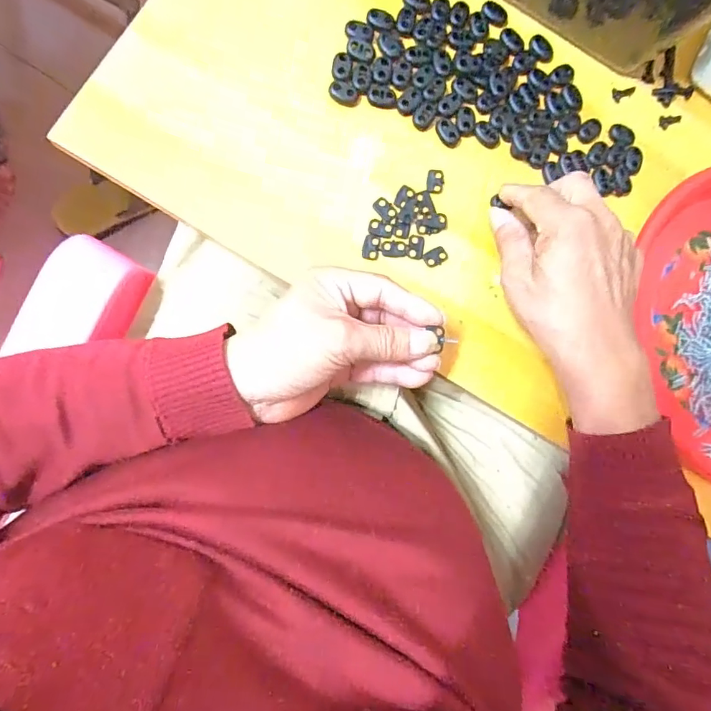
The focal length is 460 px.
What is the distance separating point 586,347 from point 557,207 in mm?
88

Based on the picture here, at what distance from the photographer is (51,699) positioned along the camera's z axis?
0.143 meters

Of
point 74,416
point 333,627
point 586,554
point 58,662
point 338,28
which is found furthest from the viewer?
point 338,28

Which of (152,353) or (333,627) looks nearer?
(333,627)

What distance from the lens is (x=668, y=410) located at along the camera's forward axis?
1.184 feet

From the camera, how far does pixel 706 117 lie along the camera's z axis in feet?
1.269

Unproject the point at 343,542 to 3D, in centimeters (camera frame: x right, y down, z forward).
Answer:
(-0.6, 9.7, 24.1)

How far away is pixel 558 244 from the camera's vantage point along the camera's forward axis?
0.281 meters

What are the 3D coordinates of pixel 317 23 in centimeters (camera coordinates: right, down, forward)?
(-2.8, -24.4, 34.1)

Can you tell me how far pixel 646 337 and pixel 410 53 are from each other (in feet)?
0.926

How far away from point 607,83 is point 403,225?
21.2 cm

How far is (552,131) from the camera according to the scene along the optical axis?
0.364 m

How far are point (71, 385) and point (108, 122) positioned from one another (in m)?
0.185

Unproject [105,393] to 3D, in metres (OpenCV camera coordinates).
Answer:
(-0.135, 0.020, 0.250)

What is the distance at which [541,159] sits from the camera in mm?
359

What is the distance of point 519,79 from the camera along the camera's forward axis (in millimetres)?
361

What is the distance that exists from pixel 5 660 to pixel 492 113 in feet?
1.348

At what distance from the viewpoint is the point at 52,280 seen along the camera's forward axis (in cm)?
30.7

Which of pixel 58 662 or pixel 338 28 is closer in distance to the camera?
pixel 58 662

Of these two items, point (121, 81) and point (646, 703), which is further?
point (121, 81)

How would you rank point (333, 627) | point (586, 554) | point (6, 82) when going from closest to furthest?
1. point (333, 627)
2. point (586, 554)
3. point (6, 82)

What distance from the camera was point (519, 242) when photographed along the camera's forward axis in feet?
1.034

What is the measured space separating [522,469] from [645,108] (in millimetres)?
314
